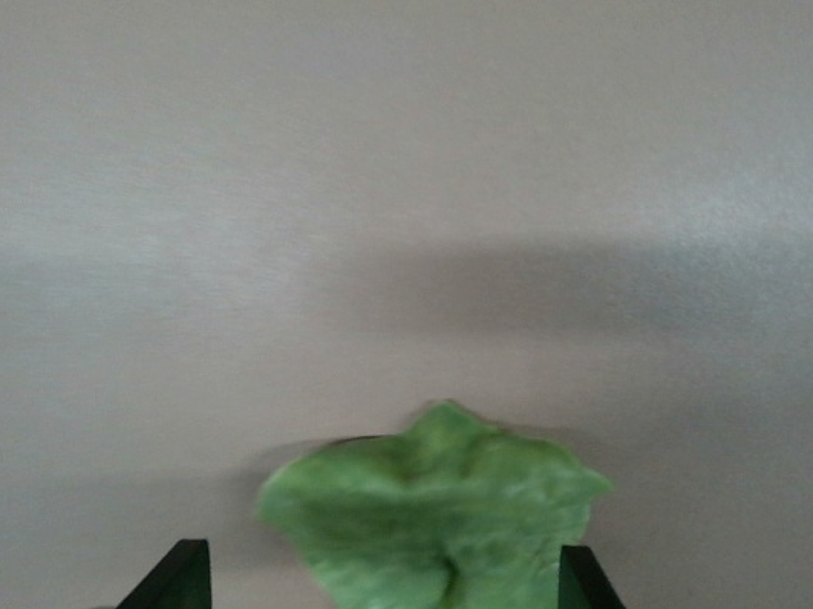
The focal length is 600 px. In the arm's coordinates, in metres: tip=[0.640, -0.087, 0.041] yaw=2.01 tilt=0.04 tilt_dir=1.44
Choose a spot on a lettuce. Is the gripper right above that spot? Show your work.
Lettuce: pixel (441, 550)
Going straight down, the gripper lands at: (389, 520)
Gap right in the picture ~ 0.017 m
Gap up in the picture ~ -0.013 m
Picture right, in the arm's axes = (cos(yaw), sin(yaw)) = (cos(2.01), sin(2.01)) = (-0.425, 0.905)
Picture up, in the arm's axes = (-sin(yaw), cos(yaw)) = (-0.905, -0.425)
Move = gap right * picture right + gap up * picture up = 0.017 * (-0.425, 0.905) + (-0.013) * (-0.905, -0.425) = (0.005, 0.021) m
Goal = tip + move = (0.640, -0.087) + (0.005, 0.021) = (0.645, -0.066) m
Length of the move = sqrt(0.005**2 + 0.021**2) = 0.022 m
Lined up (within 0.02 m)? 0.022 >= 0.02, so no
